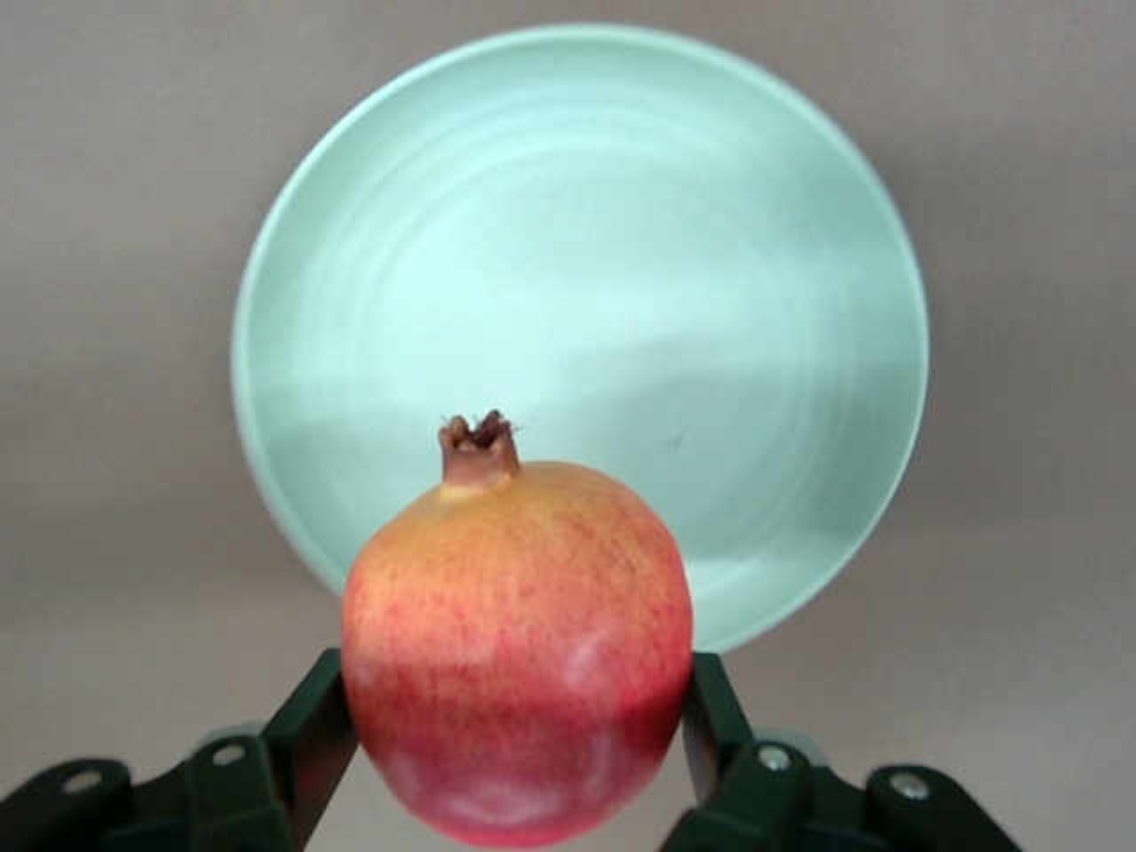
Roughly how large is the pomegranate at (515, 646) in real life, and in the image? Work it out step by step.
Real size ≈ 7.3 cm
Opposite edges: (419, 818), (611, 478)
Size in the image = sqrt((611 - 419)^2 + (818 - 478)^2) = 390 px
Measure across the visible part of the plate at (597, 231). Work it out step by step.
Real size ≈ 22.4 cm
Opposite edges: (246, 270), (926, 380)
Size in the image = sqrt((926 - 246)^2 + (380 - 270)^2) = 689 px
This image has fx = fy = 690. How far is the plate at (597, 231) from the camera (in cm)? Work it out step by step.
Distance = focal length * real size / size in the image = 690 * 22.4 / 689 = 22.4 cm
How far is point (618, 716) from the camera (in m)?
0.118
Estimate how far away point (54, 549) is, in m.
0.281
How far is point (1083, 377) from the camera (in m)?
0.257
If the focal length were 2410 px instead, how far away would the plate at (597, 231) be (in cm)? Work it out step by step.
Distance = focal length * real size / size in the image = 2410 * 22.4 / 689 = 78.4 cm
